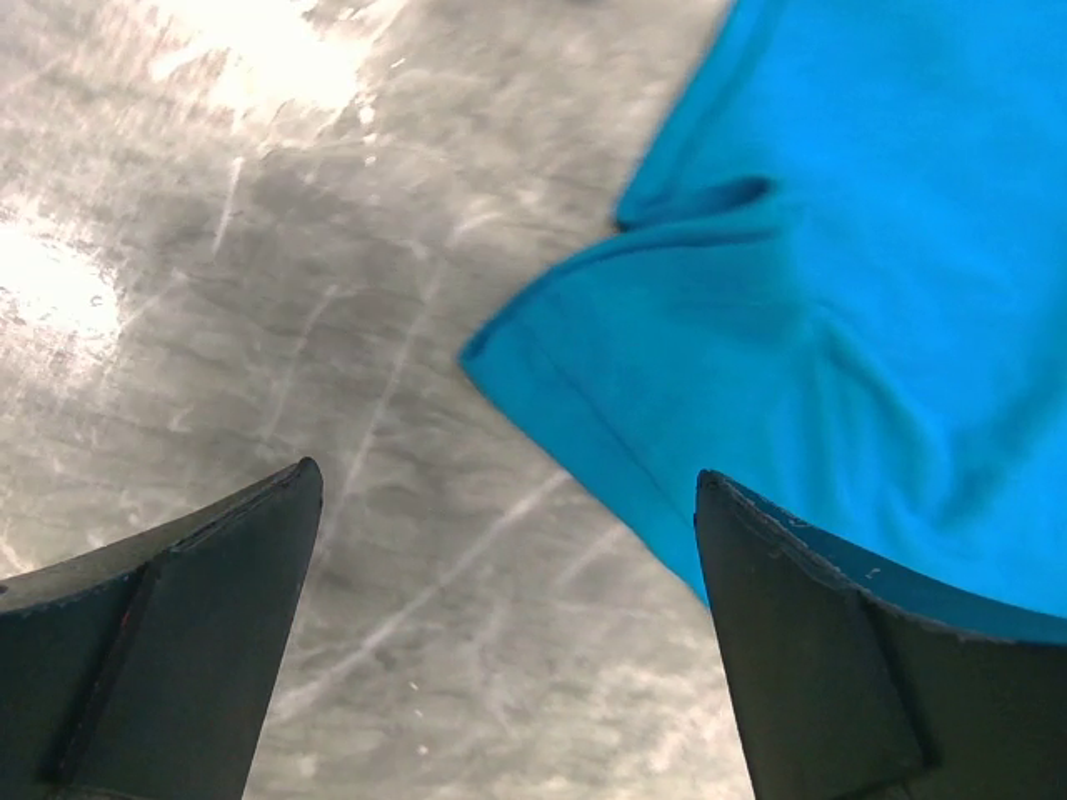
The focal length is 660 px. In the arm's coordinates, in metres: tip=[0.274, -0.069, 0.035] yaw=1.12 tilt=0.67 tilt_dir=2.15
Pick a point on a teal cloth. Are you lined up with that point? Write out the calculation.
Teal cloth: at (821, 315)
Going straight down, the gripper lands at: (471, 441)
Error right in the picture ≈ 0.107 m
Error up in the picture ≈ 0.029 m
Picture right, in the arm's axes = (cos(yaw), sin(yaw)) = (cos(1.12), sin(1.12)) = (0.436, 0.900)
Picture up, in the arm's axes = (-sin(yaw), cos(yaw)) = (-0.900, 0.436)
Move = error right · picture right + error up · picture up = 0.107 · (0.436, 0.900) + 0.029 · (-0.900, 0.436) = (0.021, 0.109) m
Goal = tip + move = (0.274, -0.069) + (0.021, 0.109) = (0.295, 0.040) m
Length of the move = √(0.021² + 0.109²) = 0.111 m
Lined up (within 0.02 m)? 0.111 ≥ 0.02, so no
